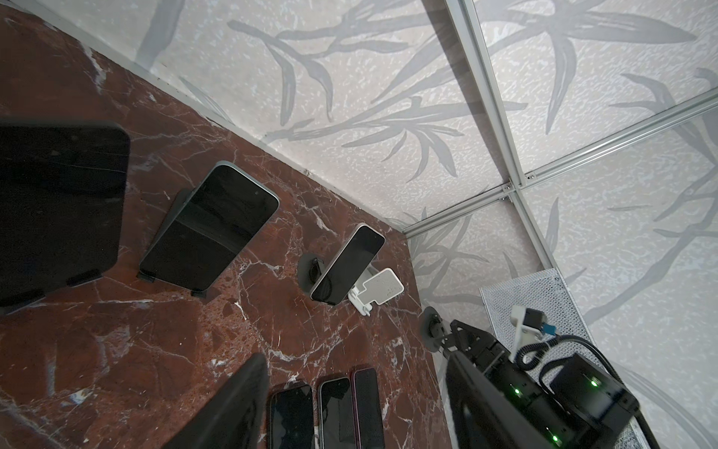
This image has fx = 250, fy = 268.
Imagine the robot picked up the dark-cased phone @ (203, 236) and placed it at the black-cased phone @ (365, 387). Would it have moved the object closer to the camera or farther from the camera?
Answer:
farther
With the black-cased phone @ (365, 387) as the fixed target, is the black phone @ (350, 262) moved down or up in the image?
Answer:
down
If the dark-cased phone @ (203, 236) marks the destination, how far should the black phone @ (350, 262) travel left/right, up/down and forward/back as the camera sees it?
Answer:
5.7 inches left / 1.9 inches up / 6.4 inches back
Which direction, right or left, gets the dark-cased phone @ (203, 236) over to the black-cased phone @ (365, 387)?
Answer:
right
